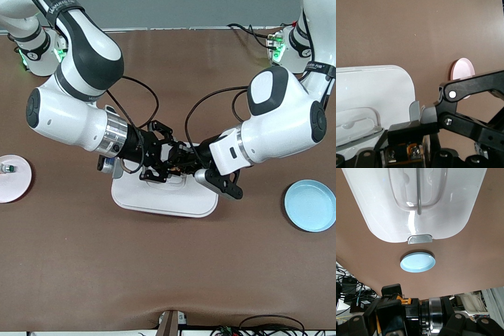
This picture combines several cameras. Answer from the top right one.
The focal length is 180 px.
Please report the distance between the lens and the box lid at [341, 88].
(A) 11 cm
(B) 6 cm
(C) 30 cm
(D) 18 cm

C

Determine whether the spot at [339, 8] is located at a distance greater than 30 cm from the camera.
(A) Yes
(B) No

A

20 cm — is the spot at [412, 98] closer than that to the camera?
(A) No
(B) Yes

A

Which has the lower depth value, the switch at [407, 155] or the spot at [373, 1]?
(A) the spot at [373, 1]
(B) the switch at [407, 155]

B

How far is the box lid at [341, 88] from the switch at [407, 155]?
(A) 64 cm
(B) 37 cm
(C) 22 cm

C

